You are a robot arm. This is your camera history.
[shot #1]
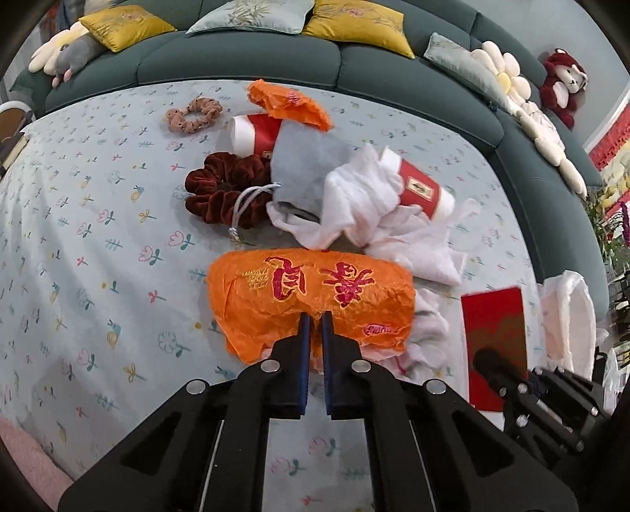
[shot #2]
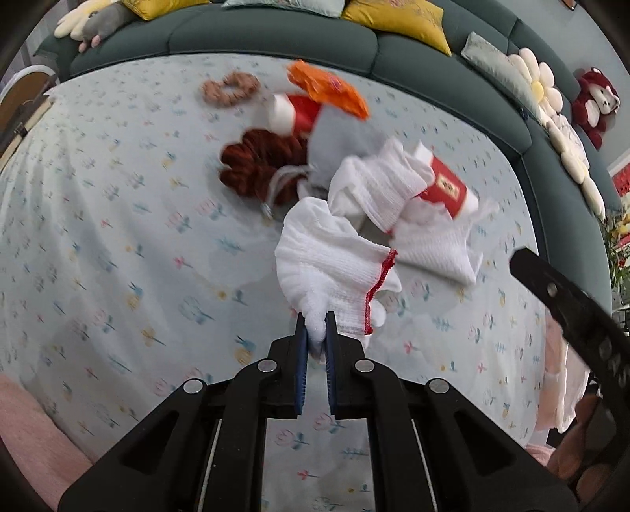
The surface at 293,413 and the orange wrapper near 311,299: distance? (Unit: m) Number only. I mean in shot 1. 0.069
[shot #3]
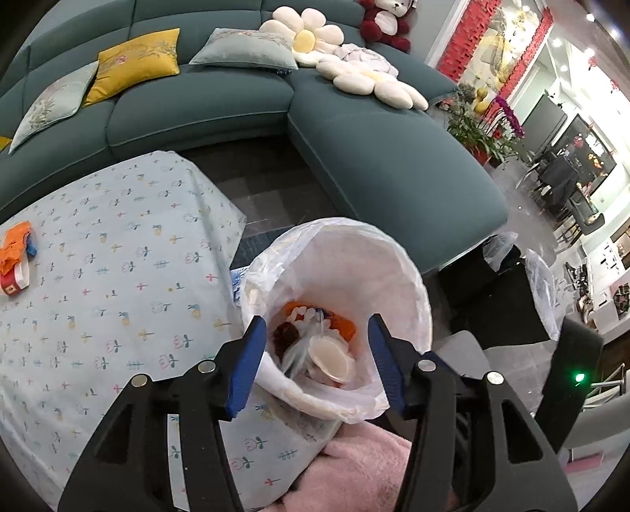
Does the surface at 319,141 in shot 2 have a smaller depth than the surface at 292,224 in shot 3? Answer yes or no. yes
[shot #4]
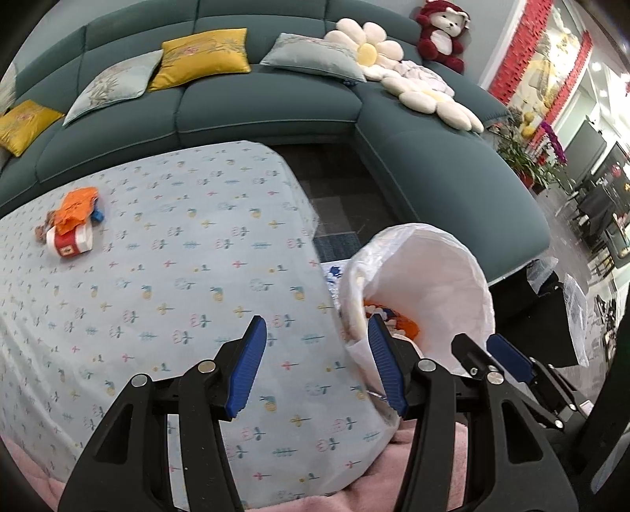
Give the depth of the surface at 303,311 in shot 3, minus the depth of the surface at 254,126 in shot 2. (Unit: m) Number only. 0.246
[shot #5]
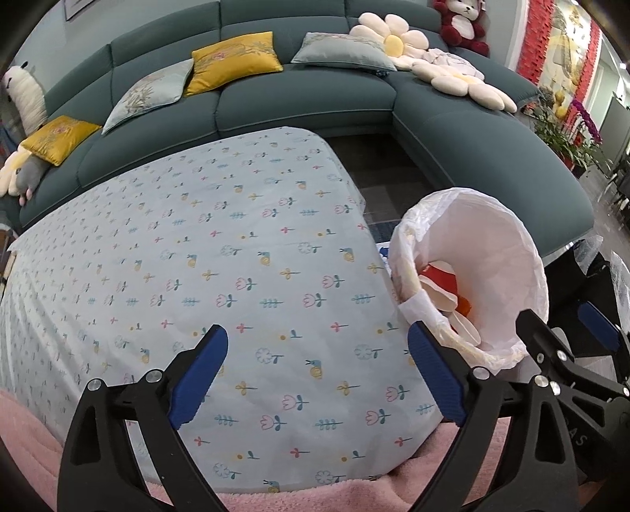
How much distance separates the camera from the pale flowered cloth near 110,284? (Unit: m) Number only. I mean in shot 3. 0.230
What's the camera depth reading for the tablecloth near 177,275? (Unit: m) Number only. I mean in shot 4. 0.269
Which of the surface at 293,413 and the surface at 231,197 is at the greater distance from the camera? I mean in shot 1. surface at 231,197
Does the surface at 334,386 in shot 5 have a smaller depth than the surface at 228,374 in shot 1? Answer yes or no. no
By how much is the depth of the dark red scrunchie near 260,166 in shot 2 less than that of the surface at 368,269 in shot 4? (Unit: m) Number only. 0.109
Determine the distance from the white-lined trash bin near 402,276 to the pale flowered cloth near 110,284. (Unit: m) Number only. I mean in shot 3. 0.411
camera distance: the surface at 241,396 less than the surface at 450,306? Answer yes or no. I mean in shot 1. yes
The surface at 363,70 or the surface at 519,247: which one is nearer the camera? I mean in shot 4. surface at 519,247
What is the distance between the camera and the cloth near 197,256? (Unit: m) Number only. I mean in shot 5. 0.285
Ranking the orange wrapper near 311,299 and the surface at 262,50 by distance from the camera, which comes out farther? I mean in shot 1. surface at 262,50
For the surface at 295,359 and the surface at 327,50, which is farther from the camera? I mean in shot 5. surface at 327,50
